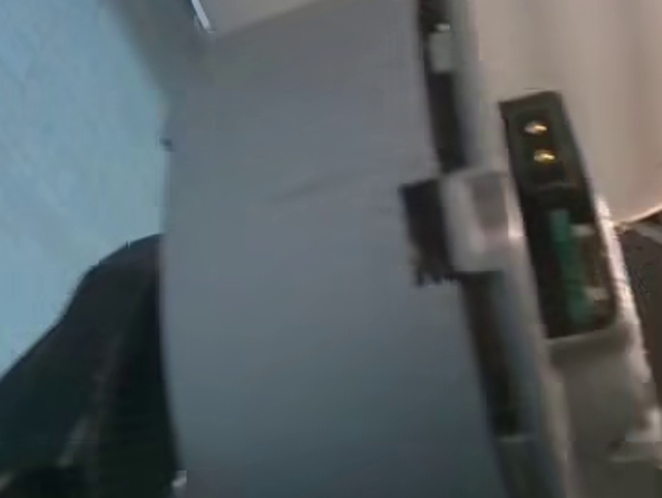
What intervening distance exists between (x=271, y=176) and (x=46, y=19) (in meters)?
0.323

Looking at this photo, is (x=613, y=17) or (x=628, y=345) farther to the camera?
(x=613, y=17)

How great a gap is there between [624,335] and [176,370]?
4.5 centimetres

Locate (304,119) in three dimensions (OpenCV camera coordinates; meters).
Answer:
(-0.003, -0.013, 0.074)

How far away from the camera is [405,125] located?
71 mm

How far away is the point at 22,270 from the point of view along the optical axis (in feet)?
0.798

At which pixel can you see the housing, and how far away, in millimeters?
(297,345), 67 millimeters

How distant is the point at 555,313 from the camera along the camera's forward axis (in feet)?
0.249

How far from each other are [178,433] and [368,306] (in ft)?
0.073

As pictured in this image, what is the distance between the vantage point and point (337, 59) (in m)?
0.077

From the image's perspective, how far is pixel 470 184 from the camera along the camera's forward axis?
69 mm

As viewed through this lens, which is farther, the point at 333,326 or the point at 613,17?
the point at 613,17

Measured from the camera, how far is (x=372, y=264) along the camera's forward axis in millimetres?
67

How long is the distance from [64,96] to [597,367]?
31.0 centimetres

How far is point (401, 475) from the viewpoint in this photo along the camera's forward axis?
0.065 meters

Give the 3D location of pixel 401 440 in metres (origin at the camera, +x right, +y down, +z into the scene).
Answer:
(0.006, 0.017, 0.065)

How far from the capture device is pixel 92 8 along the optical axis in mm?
420
